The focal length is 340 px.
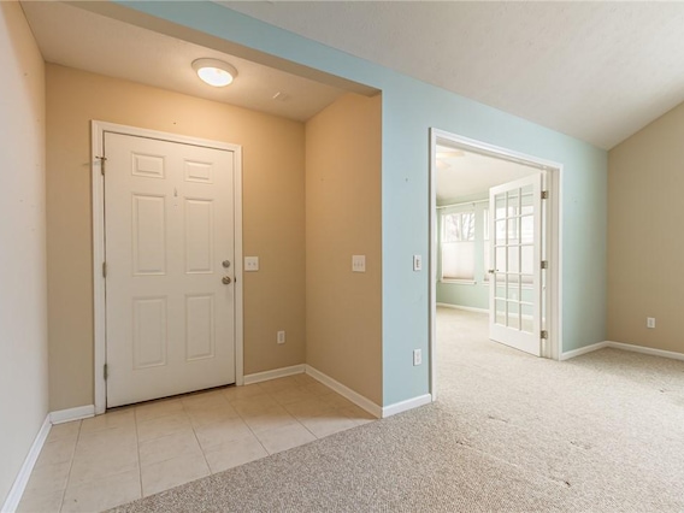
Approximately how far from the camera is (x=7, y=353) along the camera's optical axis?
5.23 feet

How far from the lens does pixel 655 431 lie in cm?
207

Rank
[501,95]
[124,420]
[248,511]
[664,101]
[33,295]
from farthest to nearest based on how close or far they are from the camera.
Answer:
1. [664,101]
2. [501,95]
3. [124,420]
4. [33,295]
5. [248,511]

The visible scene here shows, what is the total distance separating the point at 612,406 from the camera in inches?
95.9

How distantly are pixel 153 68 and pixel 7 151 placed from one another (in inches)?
45.2

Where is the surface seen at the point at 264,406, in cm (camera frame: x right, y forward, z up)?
(-58, 256, -114)

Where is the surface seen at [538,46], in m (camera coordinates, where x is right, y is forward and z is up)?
(1.45, 2.41, 1.54)

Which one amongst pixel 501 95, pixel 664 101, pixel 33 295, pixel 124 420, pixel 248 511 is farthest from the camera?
pixel 664 101

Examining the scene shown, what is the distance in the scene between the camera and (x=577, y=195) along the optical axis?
3706mm

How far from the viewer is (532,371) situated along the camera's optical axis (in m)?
3.20

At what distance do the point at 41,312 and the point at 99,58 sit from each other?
5.55 feet

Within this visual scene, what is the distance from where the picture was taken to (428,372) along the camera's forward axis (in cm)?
257

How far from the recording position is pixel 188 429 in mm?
2239

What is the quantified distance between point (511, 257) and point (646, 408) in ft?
6.57

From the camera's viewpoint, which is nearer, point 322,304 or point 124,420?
point 124,420

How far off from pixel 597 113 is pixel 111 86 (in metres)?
4.40

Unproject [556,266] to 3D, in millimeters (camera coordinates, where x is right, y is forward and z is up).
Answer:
(2299, 3490, -109)

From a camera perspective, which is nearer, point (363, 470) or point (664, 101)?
point (363, 470)

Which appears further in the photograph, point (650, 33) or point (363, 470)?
point (650, 33)

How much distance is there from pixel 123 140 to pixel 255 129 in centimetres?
103

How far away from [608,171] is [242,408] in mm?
4845

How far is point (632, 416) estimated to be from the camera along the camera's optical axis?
7.47 feet

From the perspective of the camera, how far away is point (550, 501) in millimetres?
1491
